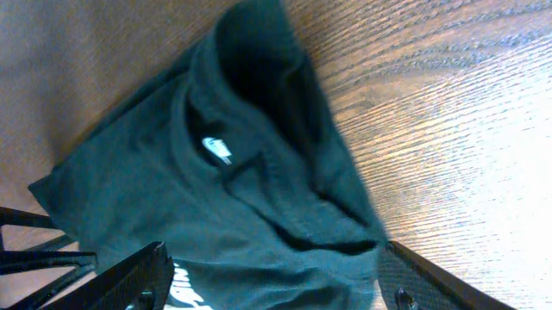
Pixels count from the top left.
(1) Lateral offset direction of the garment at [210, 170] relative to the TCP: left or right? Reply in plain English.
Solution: The side of the gripper that the garment at [210, 170] is on is the left.
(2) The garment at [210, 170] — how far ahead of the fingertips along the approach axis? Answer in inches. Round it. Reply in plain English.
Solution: Along the gripper's pointing direction, the garment at [210, 170] lies ahead of the fingertips by 3 inches.
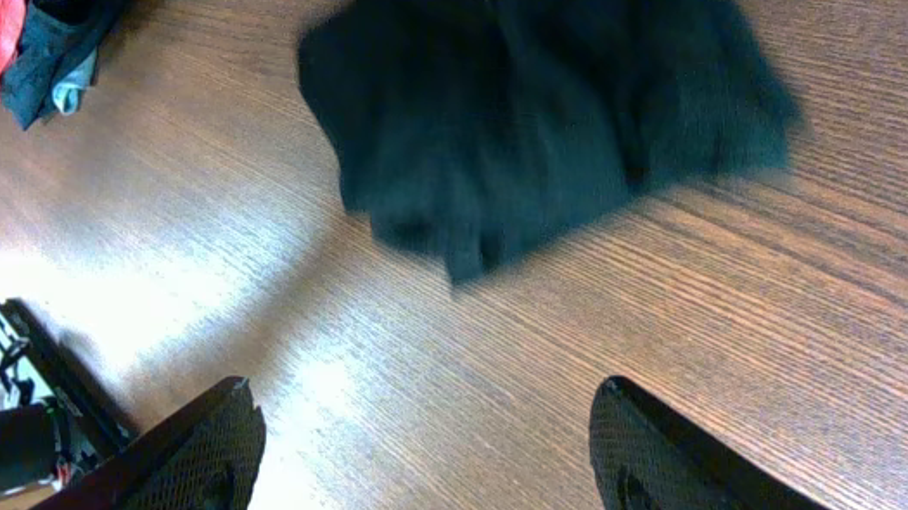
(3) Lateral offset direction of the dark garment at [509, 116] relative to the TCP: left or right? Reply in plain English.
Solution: The side of the gripper that the dark garment at [509, 116] is on is the right.
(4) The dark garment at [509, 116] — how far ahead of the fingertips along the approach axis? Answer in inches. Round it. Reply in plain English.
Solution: Along the gripper's pointing direction, the dark garment at [509, 116] lies ahead of the fingertips by 7 inches.
